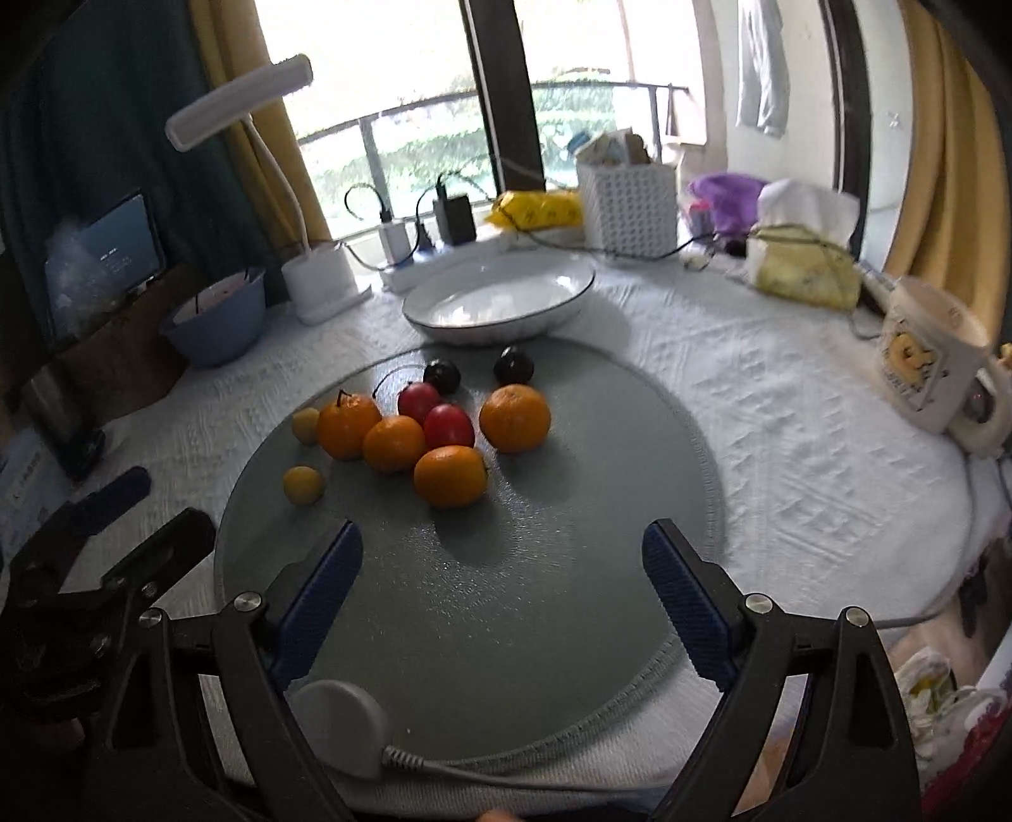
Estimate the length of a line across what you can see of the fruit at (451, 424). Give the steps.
Real size ≈ 2.8 cm
Edges: (422, 426), (472, 424)
Apparent size = sqrt((472 - 422)^2 + (426 - 424)^2) = 50 px
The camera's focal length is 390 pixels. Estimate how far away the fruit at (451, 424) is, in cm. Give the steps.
Depth = focal length * real size / apparent size = 390 * 2.8 / 50 = 21.8 cm
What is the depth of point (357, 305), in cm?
45.1
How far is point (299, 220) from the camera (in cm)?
40.8
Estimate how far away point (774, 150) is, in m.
1.38
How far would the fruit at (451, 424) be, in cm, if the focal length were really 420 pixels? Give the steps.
Depth = focal length * real size / apparent size = 420 * 2.8 / 50 = 23.5 cm
